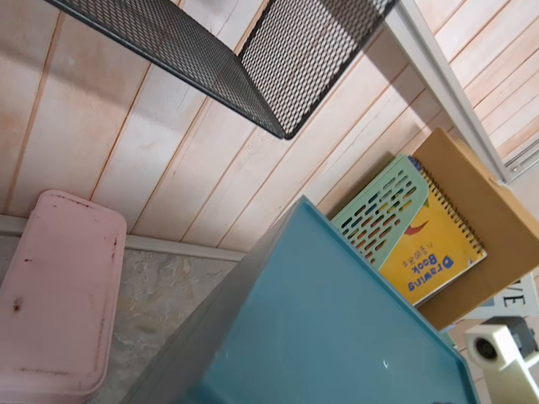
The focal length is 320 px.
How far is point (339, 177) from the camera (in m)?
0.551
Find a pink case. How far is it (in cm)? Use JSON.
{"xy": [40, 361], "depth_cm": 24.7}
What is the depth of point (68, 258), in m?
0.309
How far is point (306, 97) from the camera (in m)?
0.213
